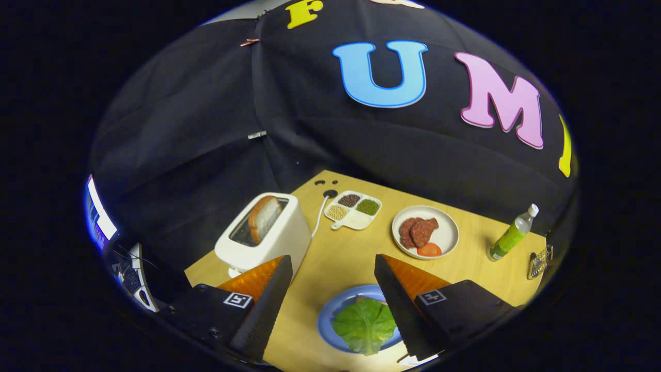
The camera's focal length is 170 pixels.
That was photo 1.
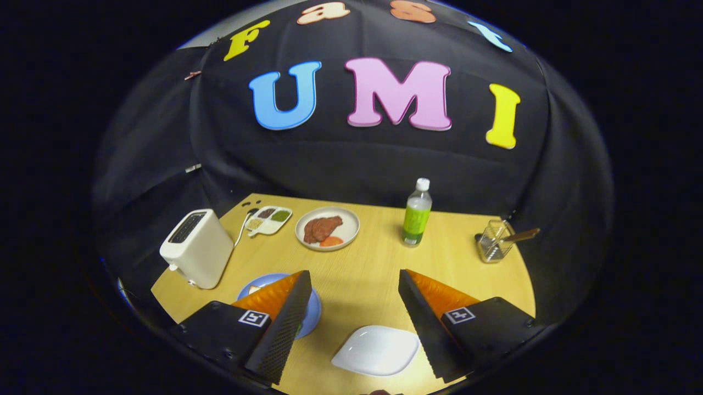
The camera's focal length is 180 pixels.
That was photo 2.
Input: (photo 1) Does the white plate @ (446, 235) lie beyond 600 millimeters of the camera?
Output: no
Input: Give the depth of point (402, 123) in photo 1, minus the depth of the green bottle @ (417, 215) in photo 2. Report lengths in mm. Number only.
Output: 90
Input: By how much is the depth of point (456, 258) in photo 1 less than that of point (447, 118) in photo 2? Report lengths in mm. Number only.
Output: 138
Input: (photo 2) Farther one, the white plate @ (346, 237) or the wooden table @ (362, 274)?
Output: white plate
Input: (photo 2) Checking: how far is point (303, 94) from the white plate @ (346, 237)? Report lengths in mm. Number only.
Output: 585
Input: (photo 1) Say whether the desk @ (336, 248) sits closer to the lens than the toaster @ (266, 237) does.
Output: no
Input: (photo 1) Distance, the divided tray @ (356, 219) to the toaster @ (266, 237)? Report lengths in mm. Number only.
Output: 286
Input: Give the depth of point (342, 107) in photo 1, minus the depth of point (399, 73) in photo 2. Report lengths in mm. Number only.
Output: 173
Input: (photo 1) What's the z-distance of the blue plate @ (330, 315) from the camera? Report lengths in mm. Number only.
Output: 262
